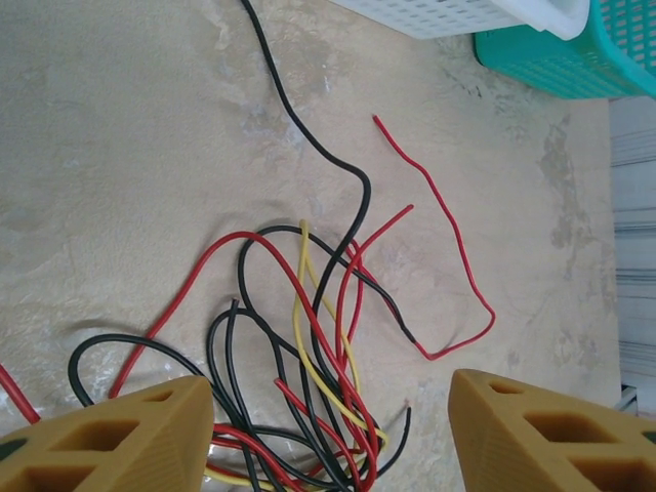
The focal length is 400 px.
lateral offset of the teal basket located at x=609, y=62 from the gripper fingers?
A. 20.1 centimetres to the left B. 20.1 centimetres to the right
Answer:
B.
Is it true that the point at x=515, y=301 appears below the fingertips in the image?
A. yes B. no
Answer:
B.
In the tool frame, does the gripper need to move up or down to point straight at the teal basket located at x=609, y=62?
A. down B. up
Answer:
B.
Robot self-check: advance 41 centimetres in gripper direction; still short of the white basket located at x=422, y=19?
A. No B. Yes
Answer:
A.
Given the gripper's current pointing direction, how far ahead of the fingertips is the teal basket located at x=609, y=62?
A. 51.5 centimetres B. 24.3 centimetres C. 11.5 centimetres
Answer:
B.
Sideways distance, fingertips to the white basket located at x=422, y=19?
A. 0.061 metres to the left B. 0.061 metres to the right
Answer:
B.
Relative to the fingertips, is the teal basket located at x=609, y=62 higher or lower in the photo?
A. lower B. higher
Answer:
B.
